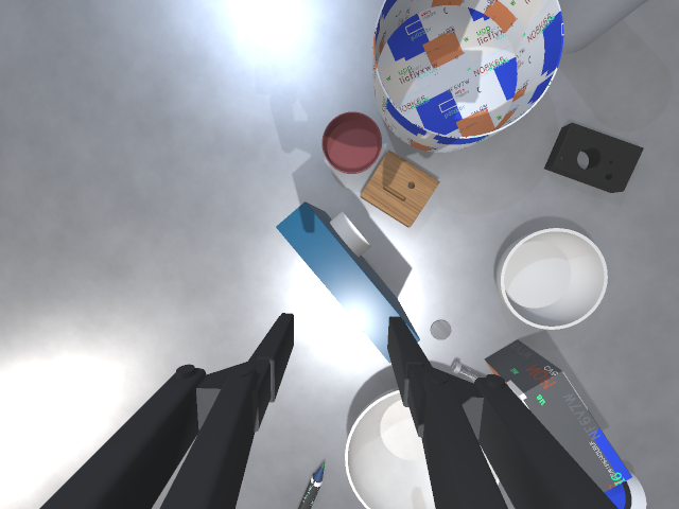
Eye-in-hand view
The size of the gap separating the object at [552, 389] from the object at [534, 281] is 1 in.
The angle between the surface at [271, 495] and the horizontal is 0°.
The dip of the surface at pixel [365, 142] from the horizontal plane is 0°.
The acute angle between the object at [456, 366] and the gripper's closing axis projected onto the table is 24°.
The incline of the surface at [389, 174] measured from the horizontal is 0°.
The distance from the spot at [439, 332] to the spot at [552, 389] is 5 in.
